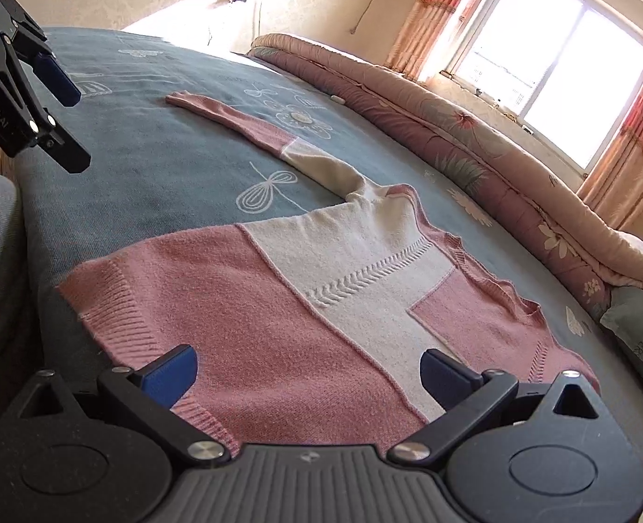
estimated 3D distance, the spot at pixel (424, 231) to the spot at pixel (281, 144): 25.7 cm
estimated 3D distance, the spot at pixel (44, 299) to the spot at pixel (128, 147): 22.2 cm
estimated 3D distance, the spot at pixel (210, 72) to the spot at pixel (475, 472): 88.7 cm
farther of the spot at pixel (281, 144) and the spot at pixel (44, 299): the spot at pixel (281, 144)
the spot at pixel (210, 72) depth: 72.5 cm
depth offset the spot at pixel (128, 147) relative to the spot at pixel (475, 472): 29.1 cm
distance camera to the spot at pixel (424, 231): 52.9 cm
